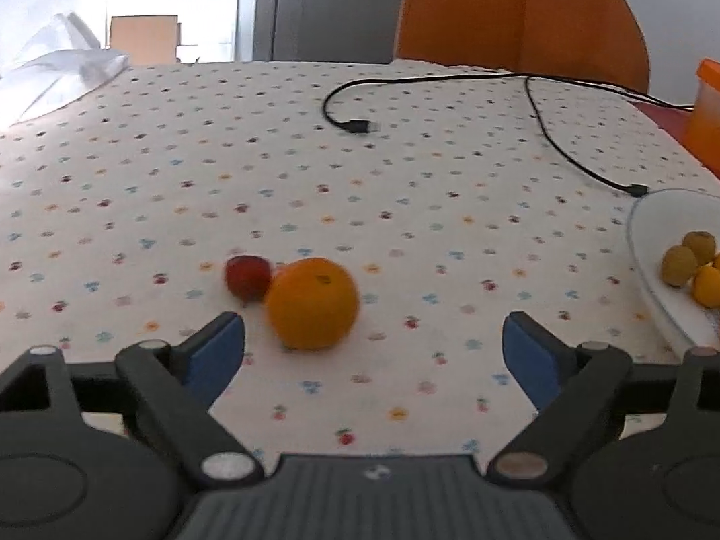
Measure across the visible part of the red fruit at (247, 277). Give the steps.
Real size ≈ 2.3 cm
Endpoints: (247, 255), (247, 301)
Size in pixels = 301 - 255 = 46 px
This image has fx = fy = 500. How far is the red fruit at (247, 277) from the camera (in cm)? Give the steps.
Depth = focal length × real size / size in pixels = 500 × 2.3 / 46 = 25.0 cm
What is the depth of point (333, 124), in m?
0.408
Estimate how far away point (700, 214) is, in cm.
32.5
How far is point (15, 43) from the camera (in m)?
1.391
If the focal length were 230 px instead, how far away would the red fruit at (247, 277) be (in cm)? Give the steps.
Depth = focal length × real size / size in pixels = 230 × 2.3 / 46 = 11.5 cm
